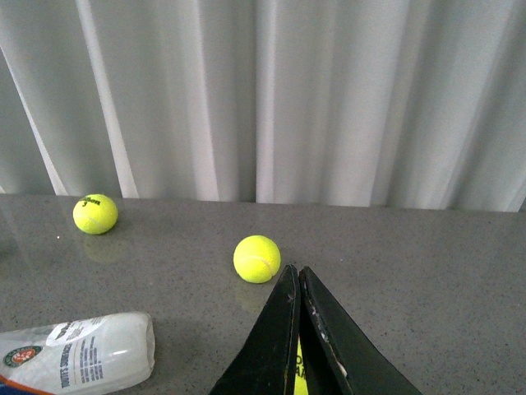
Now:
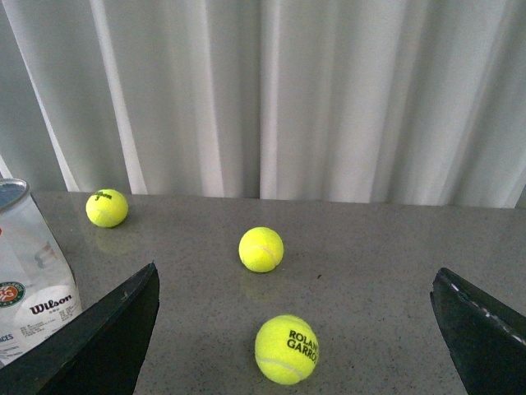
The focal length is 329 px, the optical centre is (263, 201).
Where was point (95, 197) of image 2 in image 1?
[83, 202]
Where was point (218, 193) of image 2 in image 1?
[212, 197]
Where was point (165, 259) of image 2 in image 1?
[156, 269]
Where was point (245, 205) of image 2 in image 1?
[240, 209]
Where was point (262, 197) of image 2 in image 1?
[258, 201]
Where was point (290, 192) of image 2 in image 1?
[287, 195]
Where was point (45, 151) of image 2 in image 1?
[31, 153]
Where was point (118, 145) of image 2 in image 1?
[108, 147]
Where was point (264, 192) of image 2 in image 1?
[260, 195]
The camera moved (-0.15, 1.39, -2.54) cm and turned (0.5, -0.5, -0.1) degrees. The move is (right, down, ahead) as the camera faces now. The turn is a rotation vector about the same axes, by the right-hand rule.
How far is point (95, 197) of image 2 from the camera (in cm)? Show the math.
In image 1: (83, 202)
Lens distortion: small
With the camera's turn undone = (83, 202) rotated by (-0.5, 0.5, 0.1) degrees = (87, 205)
Disparity in x = 87 - 95 = -8 px, too small to triangulate
Depth ≈ 57.7 cm
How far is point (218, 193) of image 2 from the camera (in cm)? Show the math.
In image 1: (212, 197)
Lens distortion: small
With the camera's turn undone = (212, 197) rotated by (-0.5, 0.5, 0.1) degrees = (215, 200)
Disparity in y = 200 - 193 = 7 px, too small to triangulate
Depth ≈ 70.2 cm
